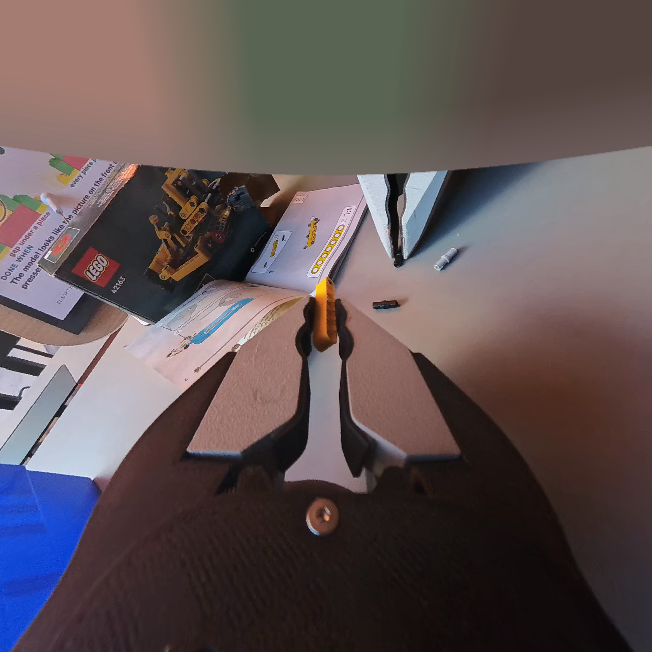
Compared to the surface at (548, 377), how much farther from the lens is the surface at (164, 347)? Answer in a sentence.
The camera's distance to the surface at (164, 347) is greater than its distance to the surface at (548, 377) by 0.054 meters.
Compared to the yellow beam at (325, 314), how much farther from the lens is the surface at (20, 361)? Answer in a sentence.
The camera's distance to the surface at (20, 361) is greater than its distance to the yellow beam at (325, 314) by 1.254 meters.
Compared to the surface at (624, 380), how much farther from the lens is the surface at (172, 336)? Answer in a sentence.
The camera's distance to the surface at (172, 336) is greater than its distance to the surface at (624, 380) by 0.074 meters.
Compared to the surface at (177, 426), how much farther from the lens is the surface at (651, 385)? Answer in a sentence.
The camera's distance to the surface at (651, 385) is greater than its distance to the surface at (177, 426) by 0.038 meters.
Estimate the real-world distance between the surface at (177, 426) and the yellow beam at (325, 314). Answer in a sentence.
The estimated distance from the yellow beam at (325, 314) to the surface at (177, 426) is 0.075 meters.
